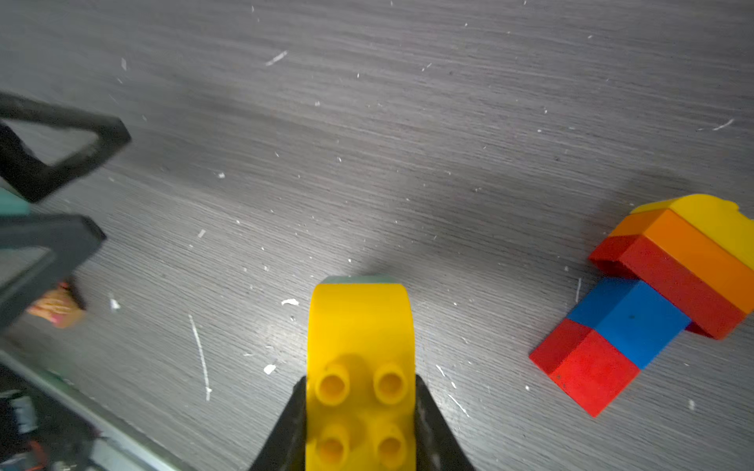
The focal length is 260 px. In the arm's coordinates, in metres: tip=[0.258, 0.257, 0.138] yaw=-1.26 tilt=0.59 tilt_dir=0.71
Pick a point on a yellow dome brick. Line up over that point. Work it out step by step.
Yellow dome brick: at (362, 326)
Spot straight below the gripper: (366, 388)
Gap right in the image ~ 0.003 m
Gap up in the image ~ 0.024 m
Image right, in the arm's axes = (cos(yaw), sin(yaw)) = (cos(-1.26), sin(-1.26)) = (0.306, -0.952)
Image up, in the arm's axes = (-sin(yaw), cos(yaw)) = (0.952, 0.306)
Move = gap right * image right + gap up * image up = 0.003 * (0.306, -0.952) + 0.024 * (0.952, 0.306) = (0.024, 0.004) m
Target = tip + move = (0.258, 0.257) + (0.024, 0.004) = (0.282, 0.261) m
Length of the move = sqrt(0.024**2 + 0.004**2) = 0.024 m
Lined up before moving (within 0.02 m)? 0.024 >= 0.02, so no
